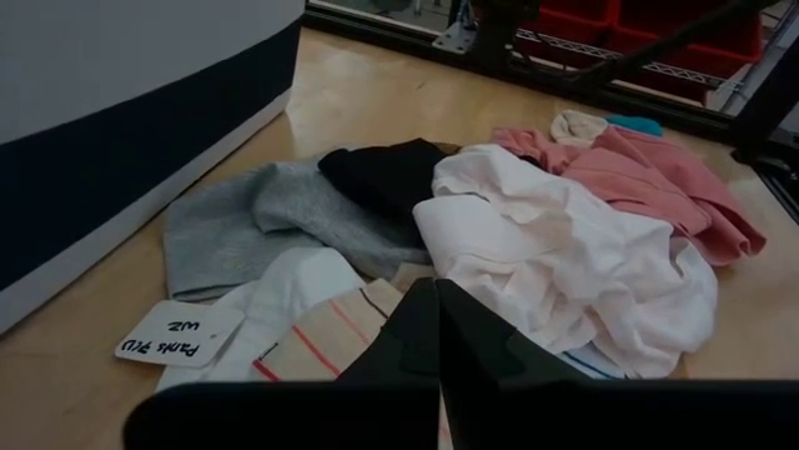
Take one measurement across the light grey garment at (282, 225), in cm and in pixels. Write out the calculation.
Actual size ≈ 12.7 cm
Opposite edges: (164, 239), (375, 215)
Apparent size = √((375 - 164)² + (239 - 215)²) = 212 px
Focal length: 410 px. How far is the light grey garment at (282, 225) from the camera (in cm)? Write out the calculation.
Distance from the camera = focal length · actual size / apparent size = 410 · 12.7 / 212 = 24.6 cm
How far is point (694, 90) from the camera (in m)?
1.703
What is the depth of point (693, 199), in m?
0.318
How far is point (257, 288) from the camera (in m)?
0.205
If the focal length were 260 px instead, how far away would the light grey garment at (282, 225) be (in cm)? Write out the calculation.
Distance from the camera = focal length · actual size / apparent size = 260 · 12.7 / 212 = 15.6 cm
